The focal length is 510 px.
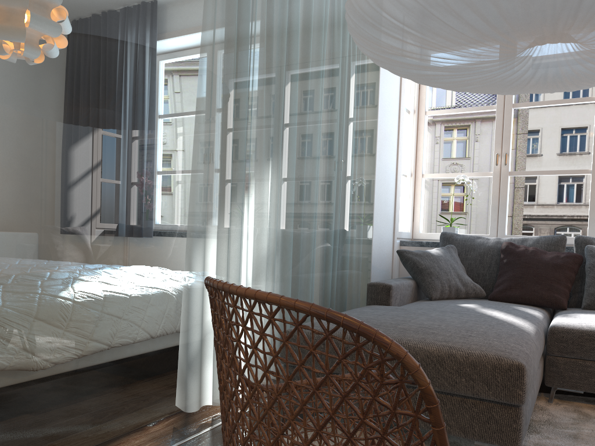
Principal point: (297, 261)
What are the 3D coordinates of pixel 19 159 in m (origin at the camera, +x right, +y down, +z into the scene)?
(-0.72, -0.26, 1.33)

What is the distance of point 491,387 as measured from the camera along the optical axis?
1.76 m

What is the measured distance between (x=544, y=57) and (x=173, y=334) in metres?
1.71

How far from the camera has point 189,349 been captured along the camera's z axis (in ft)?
6.44

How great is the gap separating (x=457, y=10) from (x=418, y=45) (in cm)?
26

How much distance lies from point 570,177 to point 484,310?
58.1 metres

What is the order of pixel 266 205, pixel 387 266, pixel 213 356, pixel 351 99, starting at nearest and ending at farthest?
pixel 213 356 < pixel 266 205 < pixel 351 99 < pixel 387 266

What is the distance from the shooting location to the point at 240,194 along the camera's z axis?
7.21ft

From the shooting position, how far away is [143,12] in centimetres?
167

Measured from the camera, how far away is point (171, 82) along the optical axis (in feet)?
5.91

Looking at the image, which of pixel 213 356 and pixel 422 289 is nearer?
pixel 213 356

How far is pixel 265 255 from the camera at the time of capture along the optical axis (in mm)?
2397

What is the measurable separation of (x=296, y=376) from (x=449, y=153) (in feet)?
204

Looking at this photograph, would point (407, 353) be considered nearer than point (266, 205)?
Yes

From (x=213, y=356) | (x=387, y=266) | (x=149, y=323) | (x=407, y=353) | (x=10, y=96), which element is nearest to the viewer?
(x=407, y=353)

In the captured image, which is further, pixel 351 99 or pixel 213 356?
pixel 351 99

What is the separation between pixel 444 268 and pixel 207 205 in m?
1.87

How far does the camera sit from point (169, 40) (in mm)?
1781

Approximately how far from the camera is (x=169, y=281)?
1.85 m

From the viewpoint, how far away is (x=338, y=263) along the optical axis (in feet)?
10.3

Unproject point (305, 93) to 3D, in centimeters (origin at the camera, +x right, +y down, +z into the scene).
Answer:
(4, -87, 265)

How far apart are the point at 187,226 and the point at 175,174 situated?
199 millimetres

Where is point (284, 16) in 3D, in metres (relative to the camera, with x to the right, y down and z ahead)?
(-0.06, -1.16, 2.43)
